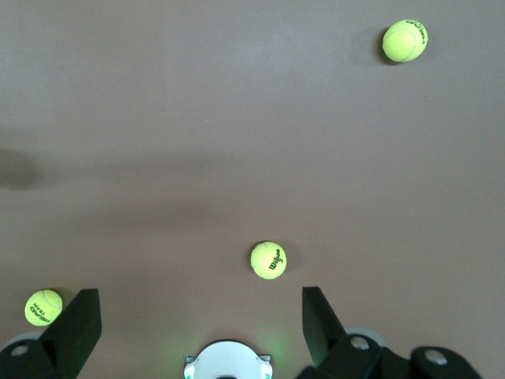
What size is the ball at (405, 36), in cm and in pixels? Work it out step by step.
Actual size ≈ 6.5 cm
Edges: (405, 20), (405, 61)
Size in pixels = 61 − 20 = 41 px
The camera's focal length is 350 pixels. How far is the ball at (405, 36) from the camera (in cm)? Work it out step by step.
Depth = focal length × actual size / size in pixels = 350 × 6.5 / 41 = 55.5 cm
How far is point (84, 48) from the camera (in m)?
0.618
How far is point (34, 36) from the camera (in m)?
0.616
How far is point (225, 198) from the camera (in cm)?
66.9
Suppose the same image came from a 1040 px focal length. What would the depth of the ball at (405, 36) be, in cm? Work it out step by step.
Depth = focal length × actual size / size in pixels = 1040 × 6.5 / 41 = 164.9 cm
